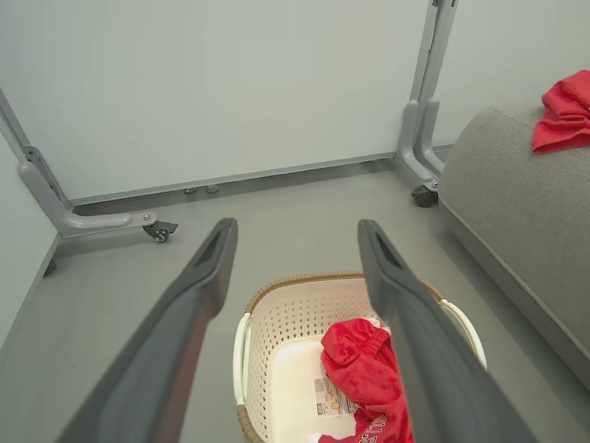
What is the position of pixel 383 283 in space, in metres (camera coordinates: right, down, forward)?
(0.024, 0.017, 0.084)

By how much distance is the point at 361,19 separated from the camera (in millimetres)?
673

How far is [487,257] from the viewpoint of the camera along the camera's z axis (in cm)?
58.2

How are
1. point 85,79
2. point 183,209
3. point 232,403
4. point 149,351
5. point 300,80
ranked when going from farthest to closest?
1. point 183,209
2. point 300,80
3. point 85,79
4. point 232,403
5. point 149,351

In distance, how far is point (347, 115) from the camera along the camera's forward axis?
0.815 metres

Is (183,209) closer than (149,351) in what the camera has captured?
No

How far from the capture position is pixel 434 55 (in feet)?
2.539

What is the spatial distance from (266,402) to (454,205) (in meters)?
0.522

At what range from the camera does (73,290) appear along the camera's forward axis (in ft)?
2.120

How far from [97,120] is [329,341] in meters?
0.671

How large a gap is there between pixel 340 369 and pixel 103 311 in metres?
0.487

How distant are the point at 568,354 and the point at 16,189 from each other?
981 millimetres

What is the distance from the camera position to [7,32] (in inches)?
20.14

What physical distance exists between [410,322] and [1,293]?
25.74 inches

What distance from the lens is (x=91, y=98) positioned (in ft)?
2.040

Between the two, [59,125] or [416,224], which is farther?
[416,224]

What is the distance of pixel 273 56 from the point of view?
2.204ft

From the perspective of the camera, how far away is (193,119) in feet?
2.327

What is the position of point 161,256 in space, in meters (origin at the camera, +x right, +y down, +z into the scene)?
(-0.320, 0.084, 0.719)

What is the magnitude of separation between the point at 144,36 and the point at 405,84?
25.16 inches

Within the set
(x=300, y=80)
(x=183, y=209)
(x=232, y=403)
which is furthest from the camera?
(x=183, y=209)

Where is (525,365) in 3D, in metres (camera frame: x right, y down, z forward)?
(0.397, 0.248, 0.518)

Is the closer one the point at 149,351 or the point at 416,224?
the point at 149,351
